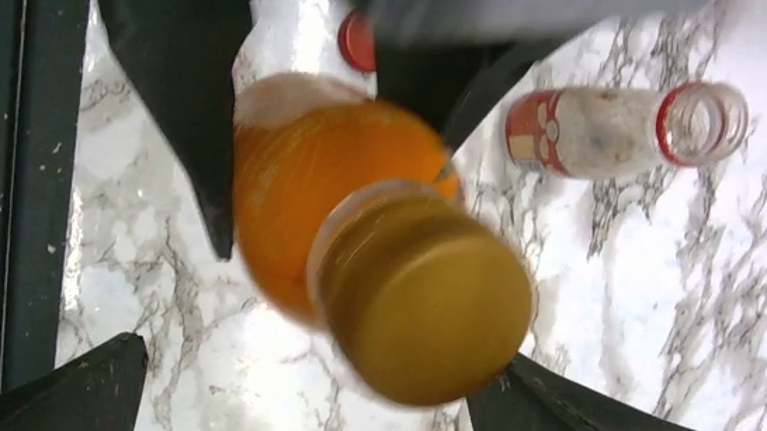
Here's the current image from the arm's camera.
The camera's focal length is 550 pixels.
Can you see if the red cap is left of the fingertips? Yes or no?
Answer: no
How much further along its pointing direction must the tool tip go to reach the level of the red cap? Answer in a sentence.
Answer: Depth-wise, along the approach, the red cap lies in front of the fingers by 252 mm.
